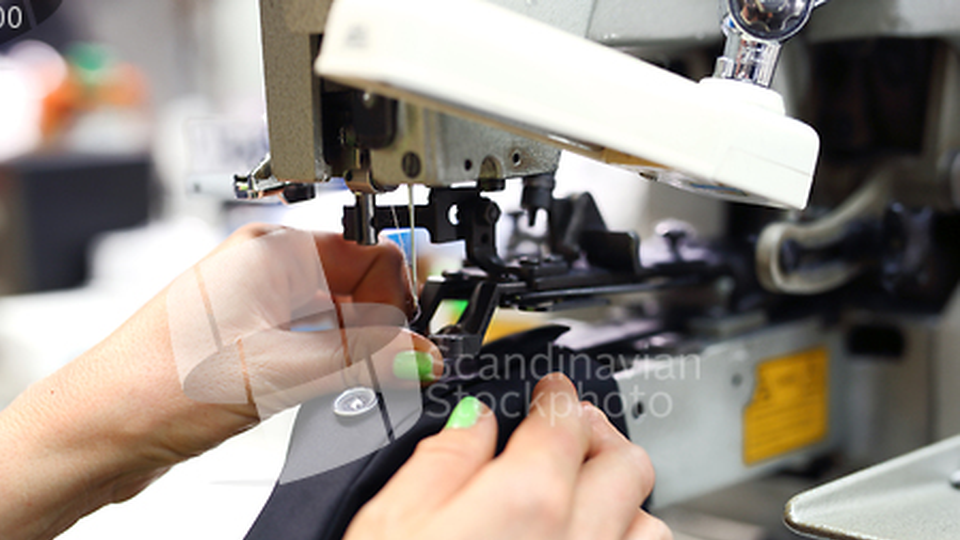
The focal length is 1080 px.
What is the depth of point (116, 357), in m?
0.409
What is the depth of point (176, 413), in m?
0.405
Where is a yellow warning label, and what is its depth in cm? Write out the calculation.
Pixel: (788, 406)
Opposite edges: (752, 464), (820, 348)
Apparent span = sqrt((820 - 752)^2 + (464 - 348)^2) = 134 px
Physical span: about 6.3 cm
Distance = focal length * physical span / apparent span = 1080 * 6.3 / 134 = 50.8 cm
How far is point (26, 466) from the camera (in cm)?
40.8
